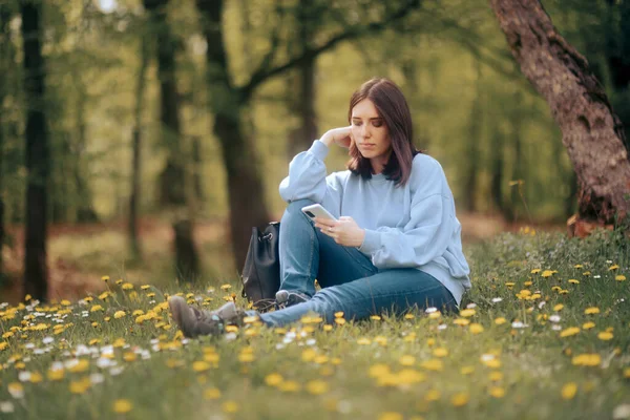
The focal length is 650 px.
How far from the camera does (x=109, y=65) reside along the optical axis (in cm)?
879

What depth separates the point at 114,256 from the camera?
38.8 feet

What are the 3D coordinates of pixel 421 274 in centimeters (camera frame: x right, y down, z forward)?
(59, 36, 357)

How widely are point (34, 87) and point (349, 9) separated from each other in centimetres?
436

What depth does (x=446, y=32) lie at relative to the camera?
29.6 feet

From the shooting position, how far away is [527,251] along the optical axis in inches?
199

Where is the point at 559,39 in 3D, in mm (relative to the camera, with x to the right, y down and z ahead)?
(2009, -1404, 5312)

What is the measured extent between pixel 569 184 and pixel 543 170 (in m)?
5.87

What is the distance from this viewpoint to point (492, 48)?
9.26m

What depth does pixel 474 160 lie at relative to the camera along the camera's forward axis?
17625 mm

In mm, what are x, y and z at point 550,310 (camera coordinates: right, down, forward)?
(1252, 532, 3428)

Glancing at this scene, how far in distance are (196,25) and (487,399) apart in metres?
7.78

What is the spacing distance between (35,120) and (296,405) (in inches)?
298

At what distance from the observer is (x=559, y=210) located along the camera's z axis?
68.3 ft

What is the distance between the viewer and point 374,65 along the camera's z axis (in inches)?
398

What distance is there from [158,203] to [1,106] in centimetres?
470

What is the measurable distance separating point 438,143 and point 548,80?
40.4 ft

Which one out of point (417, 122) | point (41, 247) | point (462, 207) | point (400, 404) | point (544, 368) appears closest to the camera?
point (400, 404)

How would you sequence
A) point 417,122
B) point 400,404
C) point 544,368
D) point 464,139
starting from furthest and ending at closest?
point 464,139
point 417,122
point 544,368
point 400,404

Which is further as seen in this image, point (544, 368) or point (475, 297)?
point (475, 297)

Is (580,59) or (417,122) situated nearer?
(580,59)

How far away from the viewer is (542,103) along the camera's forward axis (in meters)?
13.2

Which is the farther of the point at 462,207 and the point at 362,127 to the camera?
the point at 462,207
